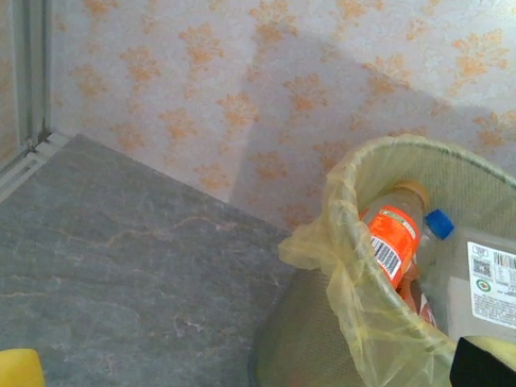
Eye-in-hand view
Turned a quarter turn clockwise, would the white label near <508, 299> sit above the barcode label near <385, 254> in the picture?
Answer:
no
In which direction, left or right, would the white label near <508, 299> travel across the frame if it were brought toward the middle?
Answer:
left
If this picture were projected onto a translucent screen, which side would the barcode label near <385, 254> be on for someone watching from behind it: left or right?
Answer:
left
